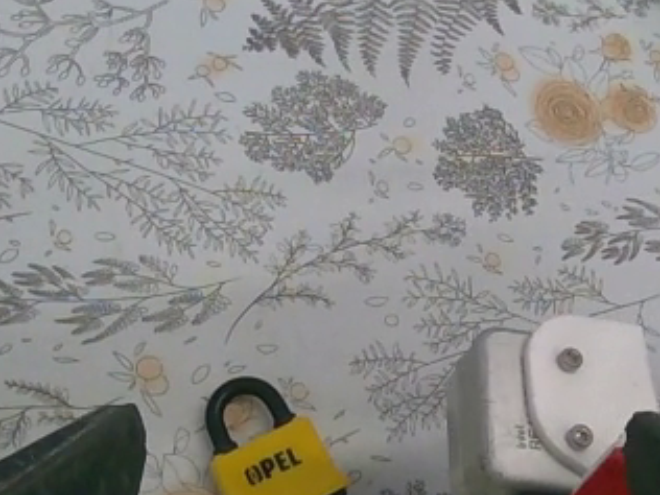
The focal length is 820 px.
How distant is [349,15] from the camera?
0.43m

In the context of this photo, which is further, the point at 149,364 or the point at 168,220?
the point at 168,220

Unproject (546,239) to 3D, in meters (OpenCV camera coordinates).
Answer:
(0.109, -0.004, 0.410)

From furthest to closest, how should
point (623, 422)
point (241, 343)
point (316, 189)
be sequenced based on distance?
point (316, 189)
point (241, 343)
point (623, 422)

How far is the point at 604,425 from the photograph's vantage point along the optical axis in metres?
0.18

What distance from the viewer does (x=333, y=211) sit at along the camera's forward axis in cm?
39.1

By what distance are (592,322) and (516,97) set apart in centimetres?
26.4

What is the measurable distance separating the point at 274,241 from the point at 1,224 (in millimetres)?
116

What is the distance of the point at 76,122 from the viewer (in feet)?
1.25

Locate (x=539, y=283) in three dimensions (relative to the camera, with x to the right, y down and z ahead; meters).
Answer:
(0.104, 0.018, 0.400)

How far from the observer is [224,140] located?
15.45 inches

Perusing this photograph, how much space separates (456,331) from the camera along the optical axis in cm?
38.2

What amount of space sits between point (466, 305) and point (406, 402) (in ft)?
0.19

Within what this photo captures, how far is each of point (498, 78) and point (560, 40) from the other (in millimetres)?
49

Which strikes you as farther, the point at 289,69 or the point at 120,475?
the point at 289,69

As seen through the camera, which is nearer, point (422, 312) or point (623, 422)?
point (623, 422)

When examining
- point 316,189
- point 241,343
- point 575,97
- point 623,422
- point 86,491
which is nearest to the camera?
point 86,491

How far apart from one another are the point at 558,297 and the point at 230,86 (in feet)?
0.62

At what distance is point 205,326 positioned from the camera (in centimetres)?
35.8

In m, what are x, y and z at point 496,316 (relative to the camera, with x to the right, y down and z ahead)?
(0.080, 0.033, 0.389)

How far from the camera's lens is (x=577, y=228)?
0.42m

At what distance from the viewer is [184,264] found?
367mm

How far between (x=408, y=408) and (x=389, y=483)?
0.114 feet
